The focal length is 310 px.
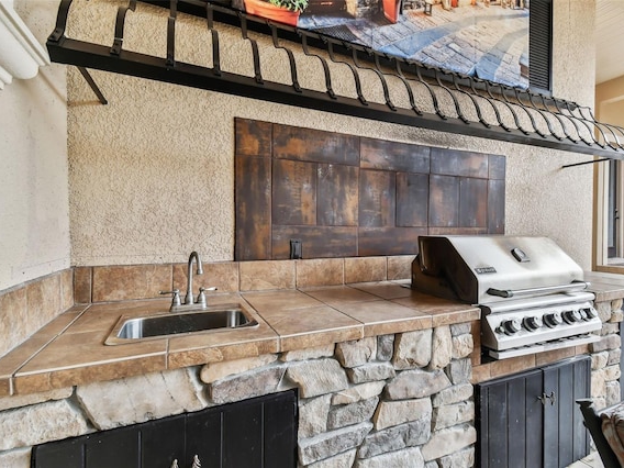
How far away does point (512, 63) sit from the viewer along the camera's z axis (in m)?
2.55

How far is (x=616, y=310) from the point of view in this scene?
1903mm

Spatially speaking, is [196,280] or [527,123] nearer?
[196,280]

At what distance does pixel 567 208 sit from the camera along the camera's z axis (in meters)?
2.77

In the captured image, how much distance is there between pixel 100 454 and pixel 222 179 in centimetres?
124

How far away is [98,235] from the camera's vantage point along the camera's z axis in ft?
4.94

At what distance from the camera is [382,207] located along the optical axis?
2.11m

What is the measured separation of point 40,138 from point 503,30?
3.20 meters

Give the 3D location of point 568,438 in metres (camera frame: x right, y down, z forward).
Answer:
(1.41, 1.13, 1.67)

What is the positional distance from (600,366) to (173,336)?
2373 millimetres

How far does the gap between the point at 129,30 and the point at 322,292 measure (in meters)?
1.65

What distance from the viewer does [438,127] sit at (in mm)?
1446

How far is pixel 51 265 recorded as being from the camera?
4.14 ft

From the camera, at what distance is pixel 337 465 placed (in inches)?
45.2

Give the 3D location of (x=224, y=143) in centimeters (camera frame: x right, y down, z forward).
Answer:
(-48, -50, 173)

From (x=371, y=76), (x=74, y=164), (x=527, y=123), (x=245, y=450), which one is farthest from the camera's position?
(x=527, y=123)

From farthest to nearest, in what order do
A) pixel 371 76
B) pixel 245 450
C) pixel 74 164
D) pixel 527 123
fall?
pixel 527 123
pixel 371 76
pixel 74 164
pixel 245 450

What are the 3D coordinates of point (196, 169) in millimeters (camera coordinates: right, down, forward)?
(-613, -341, 1673)

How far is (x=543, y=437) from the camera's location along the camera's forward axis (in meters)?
1.59

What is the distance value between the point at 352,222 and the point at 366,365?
3.30 ft

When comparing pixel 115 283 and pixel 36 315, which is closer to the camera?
pixel 36 315

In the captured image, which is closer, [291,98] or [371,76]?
[291,98]

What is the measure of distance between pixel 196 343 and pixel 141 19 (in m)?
1.59
